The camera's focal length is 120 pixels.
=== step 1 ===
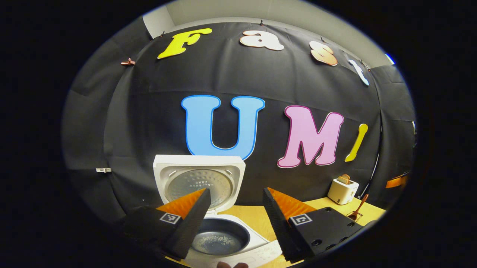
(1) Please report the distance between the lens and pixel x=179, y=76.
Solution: 0.434 m
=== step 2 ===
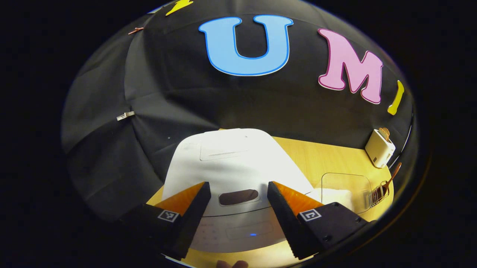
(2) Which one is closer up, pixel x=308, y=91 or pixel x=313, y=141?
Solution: pixel x=308, y=91
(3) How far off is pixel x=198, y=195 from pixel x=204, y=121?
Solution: 0.558 m
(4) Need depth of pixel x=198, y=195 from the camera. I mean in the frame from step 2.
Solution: 0.111 m
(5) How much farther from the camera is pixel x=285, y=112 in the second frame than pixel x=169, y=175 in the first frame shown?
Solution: 0.208 m
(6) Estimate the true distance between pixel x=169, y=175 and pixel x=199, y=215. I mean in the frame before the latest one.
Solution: 0.196 m
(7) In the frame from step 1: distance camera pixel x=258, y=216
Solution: 0.504 m
